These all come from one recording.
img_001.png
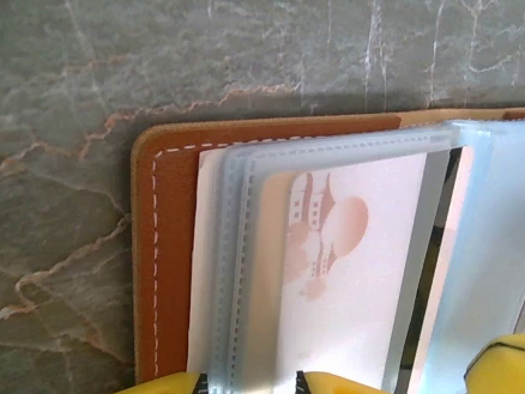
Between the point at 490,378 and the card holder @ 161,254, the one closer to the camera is the card holder @ 161,254.
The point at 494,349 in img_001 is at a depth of 4.9 inches.
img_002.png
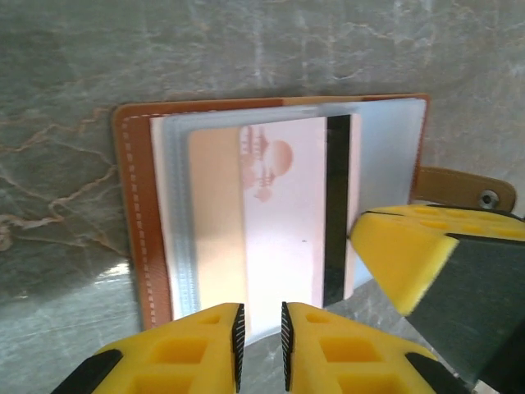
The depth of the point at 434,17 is 6.3 inches.
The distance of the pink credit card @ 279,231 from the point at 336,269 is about 1.7 inches.
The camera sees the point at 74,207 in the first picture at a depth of 2.7 inches.
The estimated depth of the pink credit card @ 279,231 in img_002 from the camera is 4.9 inches.
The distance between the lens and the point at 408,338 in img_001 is 4.8 inches.
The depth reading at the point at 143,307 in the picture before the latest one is 3.0 inches.
